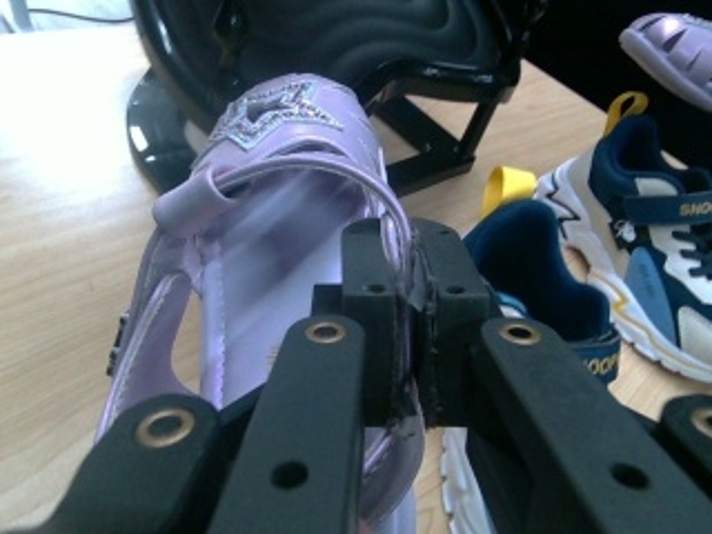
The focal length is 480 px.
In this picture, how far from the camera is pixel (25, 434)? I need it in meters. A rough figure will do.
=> Approximately 0.22 meters.
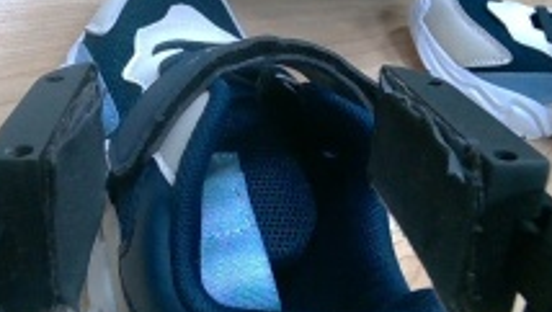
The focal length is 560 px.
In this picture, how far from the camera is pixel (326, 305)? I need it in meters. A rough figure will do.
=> Approximately 0.15 meters.
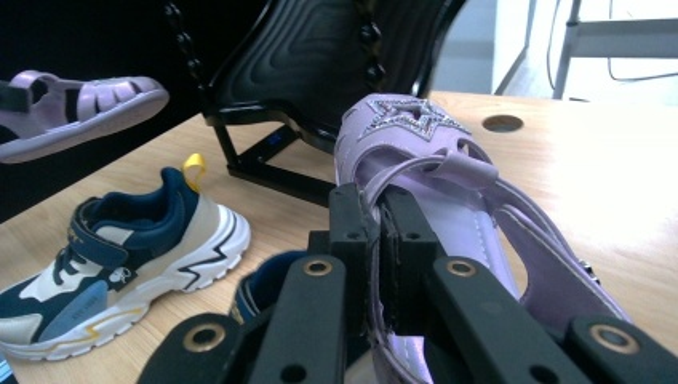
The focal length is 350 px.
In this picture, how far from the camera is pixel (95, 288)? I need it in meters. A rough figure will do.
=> Approximately 0.28 meters.
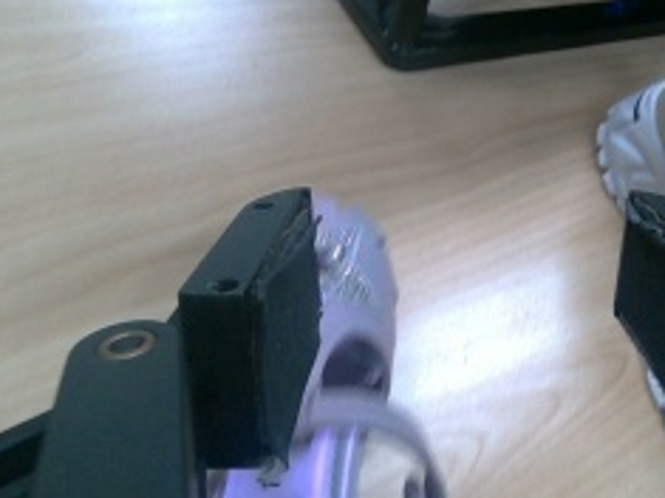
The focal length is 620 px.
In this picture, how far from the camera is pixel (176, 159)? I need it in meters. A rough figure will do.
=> Approximately 0.27 meters.
